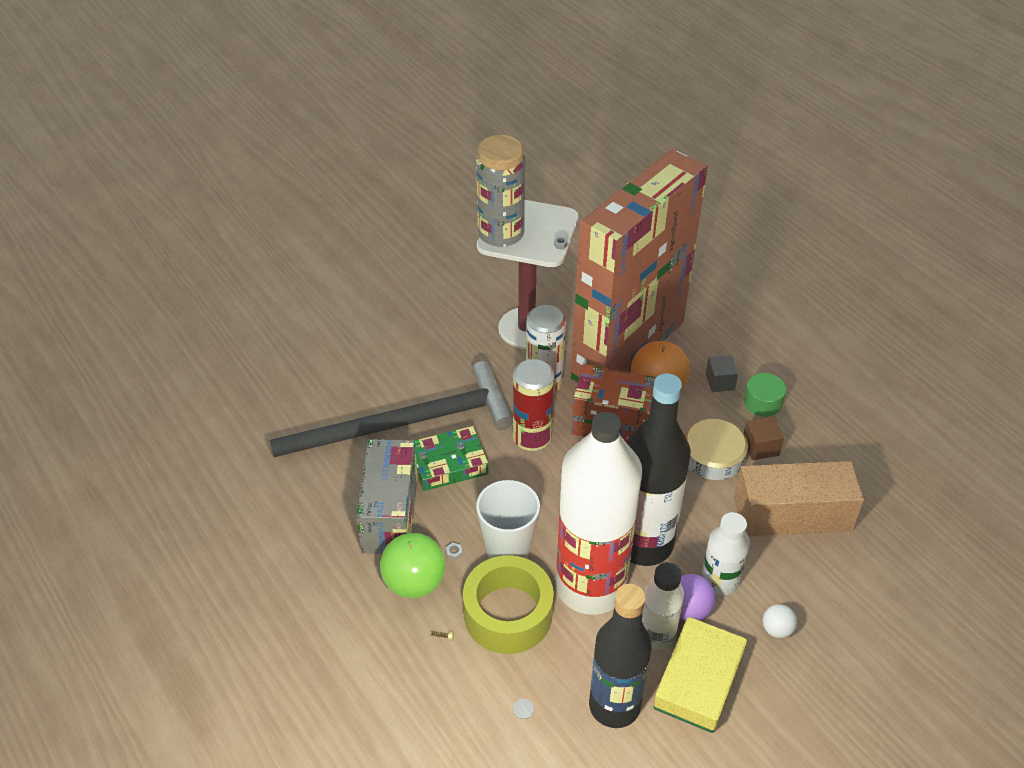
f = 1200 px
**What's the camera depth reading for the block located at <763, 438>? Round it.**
1.6 meters

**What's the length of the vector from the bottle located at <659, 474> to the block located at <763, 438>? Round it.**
0.3 meters

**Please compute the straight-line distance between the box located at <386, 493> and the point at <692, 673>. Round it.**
0.4 meters

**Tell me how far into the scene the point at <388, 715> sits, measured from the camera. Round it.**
1.4 meters

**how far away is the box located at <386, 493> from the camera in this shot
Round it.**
1.5 meters

